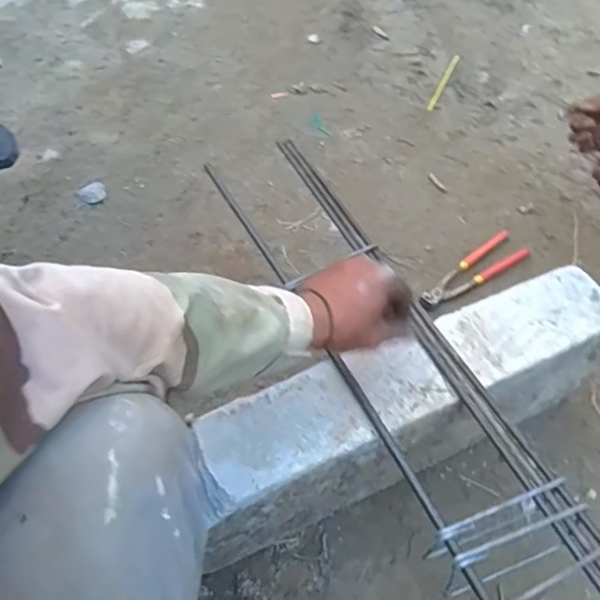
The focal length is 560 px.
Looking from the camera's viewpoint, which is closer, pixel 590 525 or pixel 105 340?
pixel 105 340

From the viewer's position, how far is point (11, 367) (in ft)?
0.971

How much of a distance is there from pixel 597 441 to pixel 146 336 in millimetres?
669

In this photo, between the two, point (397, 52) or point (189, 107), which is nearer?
point (189, 107)

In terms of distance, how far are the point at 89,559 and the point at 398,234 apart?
2.580 ft

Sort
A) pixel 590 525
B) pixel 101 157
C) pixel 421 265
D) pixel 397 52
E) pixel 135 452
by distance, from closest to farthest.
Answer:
pixel 135 452 < pixel 590 525 < pixel 421 265 < pixel 101 157 < pixel 397 52

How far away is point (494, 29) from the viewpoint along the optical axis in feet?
4.633

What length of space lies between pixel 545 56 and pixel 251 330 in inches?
48.93

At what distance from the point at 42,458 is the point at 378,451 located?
0.375 metres

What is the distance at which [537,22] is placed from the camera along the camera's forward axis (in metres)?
1.416

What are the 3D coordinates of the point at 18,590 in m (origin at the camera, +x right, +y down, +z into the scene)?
(-0.150, 0.154, 0.299)

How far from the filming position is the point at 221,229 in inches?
37.82

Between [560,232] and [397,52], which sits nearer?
[560,232]

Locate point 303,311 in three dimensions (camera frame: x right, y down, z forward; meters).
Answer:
(0.003, 0.010, 0.468)

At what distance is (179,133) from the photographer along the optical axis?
1140 millimetres

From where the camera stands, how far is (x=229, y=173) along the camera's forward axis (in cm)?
107.8

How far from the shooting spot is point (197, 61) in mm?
1326

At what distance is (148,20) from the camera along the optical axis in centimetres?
141.4

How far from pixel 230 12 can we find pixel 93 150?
607 millimetres

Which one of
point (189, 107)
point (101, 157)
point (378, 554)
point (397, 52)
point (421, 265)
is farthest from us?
point (397, 52)

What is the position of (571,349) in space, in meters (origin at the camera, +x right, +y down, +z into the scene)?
(0.310, 0.056, 0.642)

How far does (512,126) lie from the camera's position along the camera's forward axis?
1.174 meters

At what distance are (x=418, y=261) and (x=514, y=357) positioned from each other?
14.24 inches
